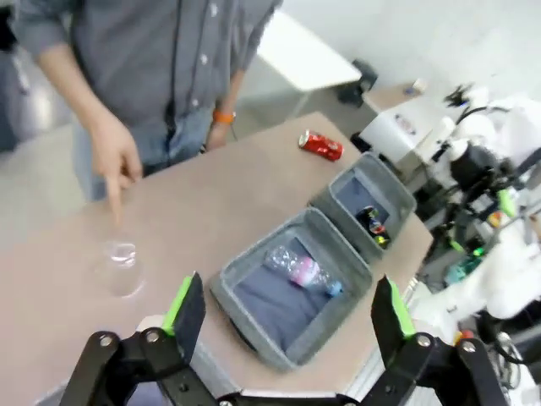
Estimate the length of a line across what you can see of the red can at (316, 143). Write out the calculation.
Actual size ≈ 13.3 cm
Edges: (300, 136), (341, 154)
Size in pixels = √((341 - 300)² + (154 - 136)²) = 45 px
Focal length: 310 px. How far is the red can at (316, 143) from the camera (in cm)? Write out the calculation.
Distance = focal length × actual size / size in pixels = 310 × 13.3 / 45 = 91.6 cm
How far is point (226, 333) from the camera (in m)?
0.51
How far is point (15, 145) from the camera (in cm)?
137.1
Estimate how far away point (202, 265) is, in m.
0.56
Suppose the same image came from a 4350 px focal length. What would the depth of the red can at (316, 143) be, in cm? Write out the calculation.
Distance = focal length × actual size / size in pixels = 4350 × 13.3 / 45 = 1285.7 cm
